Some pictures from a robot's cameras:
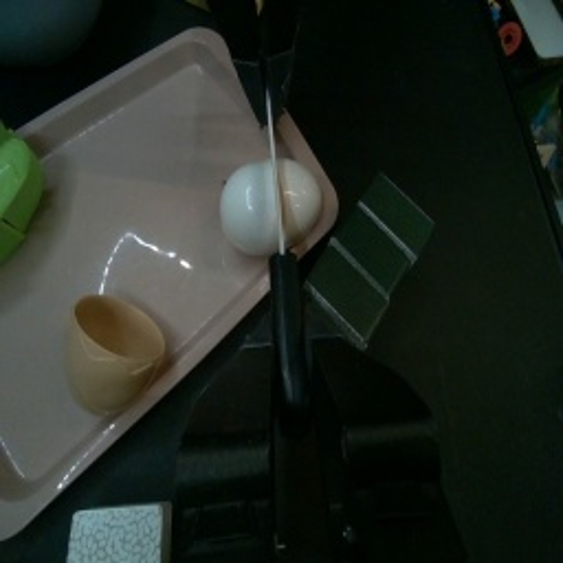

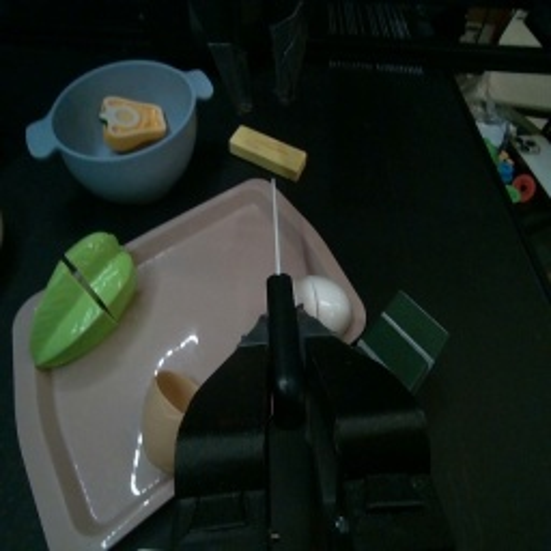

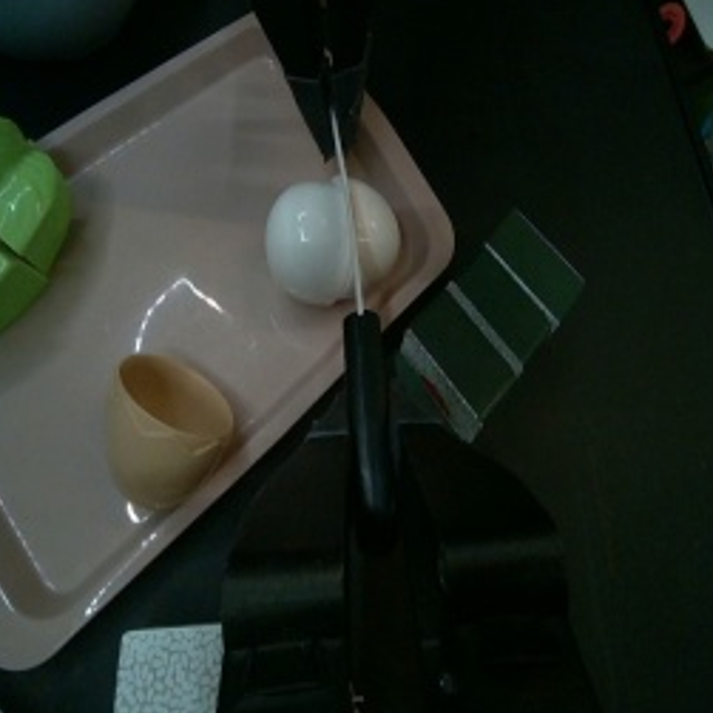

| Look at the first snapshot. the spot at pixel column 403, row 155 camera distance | 9.4 inches |
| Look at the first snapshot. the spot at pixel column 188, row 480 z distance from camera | 2.8 inches |
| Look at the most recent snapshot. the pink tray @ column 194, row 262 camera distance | 7.9 inches |
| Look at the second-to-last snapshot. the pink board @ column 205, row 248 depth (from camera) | 11.7 inches |
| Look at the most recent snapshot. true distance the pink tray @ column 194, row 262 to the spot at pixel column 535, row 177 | 6.7 inches |
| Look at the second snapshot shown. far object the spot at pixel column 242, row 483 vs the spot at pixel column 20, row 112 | the spot at pixel column 20, row 112 |
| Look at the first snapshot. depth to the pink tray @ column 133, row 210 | 8.2 inches |
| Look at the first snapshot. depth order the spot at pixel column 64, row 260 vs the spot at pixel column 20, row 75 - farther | the spot at pixel column 20, row 75 |
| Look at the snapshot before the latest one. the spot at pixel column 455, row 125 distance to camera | 15.5 inches |
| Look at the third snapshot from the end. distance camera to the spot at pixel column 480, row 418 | 7.8 inches |
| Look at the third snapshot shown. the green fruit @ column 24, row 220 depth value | 7.0 inches |
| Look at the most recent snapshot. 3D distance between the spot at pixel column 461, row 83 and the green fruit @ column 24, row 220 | 8.3 inches |
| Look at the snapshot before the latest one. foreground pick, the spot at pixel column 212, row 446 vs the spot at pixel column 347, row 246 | the spot at pixel column 212, row 446 |
